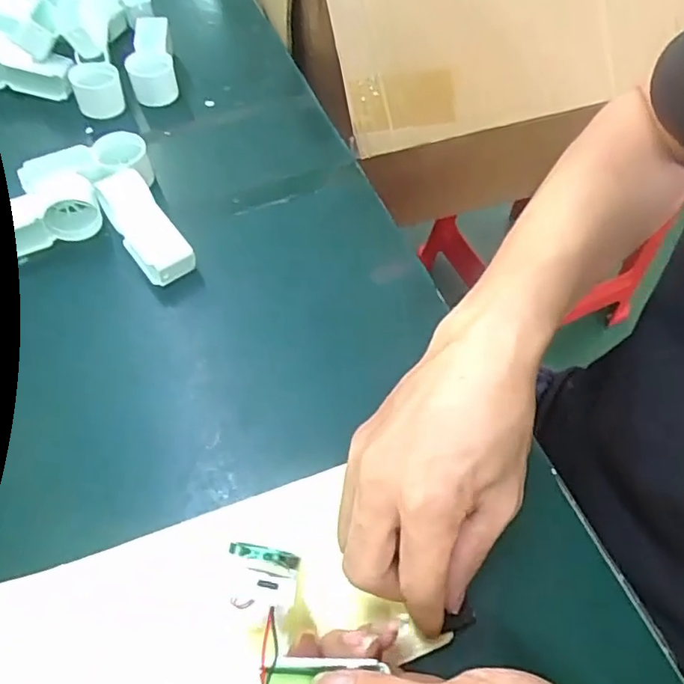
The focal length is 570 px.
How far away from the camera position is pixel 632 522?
32.0cm

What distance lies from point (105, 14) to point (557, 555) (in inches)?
25.03

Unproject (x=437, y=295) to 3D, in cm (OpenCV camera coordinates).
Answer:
(6.9, -3.4, 41.1)

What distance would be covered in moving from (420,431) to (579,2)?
0.65 m

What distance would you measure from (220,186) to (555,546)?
0.36 m

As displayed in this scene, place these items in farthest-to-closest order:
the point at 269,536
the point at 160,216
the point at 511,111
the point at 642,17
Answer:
1. the point at 642,17
2. the point at 511,111
3. the point at 160,216
4. the point at 269,536

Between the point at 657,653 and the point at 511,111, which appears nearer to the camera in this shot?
the point at 657,653

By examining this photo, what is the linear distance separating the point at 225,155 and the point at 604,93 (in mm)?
594

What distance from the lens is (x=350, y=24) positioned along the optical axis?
0.59m

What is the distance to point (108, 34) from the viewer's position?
59.1 cm

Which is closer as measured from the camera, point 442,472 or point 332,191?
point 442,472

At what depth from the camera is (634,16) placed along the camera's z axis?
0.69 m

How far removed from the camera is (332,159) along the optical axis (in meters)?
0.48

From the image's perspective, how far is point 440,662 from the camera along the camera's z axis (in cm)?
28.6

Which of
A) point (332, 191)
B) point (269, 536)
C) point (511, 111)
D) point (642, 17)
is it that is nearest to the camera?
point (269, 536)

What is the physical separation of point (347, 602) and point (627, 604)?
0.15 metres

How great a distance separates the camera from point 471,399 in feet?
0.86

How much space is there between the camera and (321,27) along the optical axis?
23.49 inches

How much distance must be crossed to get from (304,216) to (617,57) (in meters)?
0.57

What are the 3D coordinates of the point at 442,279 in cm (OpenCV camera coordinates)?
(23.3, -14.5, 131.2)

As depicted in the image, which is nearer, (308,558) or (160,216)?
(308,558)

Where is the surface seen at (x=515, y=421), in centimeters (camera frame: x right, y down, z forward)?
(8.0, 3.7, 26.2)

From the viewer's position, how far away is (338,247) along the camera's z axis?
43.8 cm
